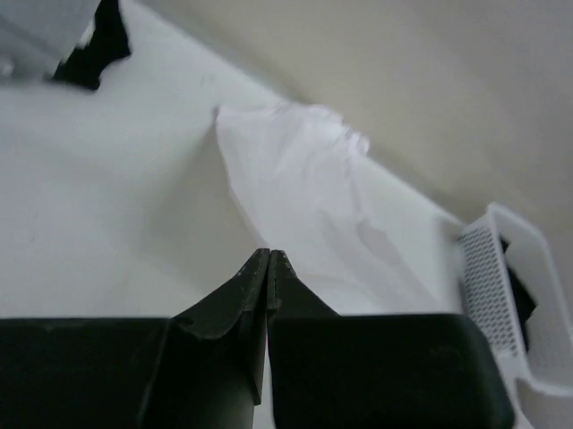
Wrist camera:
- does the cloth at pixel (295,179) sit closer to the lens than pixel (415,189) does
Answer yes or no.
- Yes
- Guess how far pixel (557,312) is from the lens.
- 74.3 centimetres
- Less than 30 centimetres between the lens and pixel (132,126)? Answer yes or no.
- No
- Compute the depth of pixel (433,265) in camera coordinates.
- 69.3 centimetres
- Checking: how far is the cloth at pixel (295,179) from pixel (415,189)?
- 33.6 centimetres
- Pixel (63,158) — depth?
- 36.2 centimetres
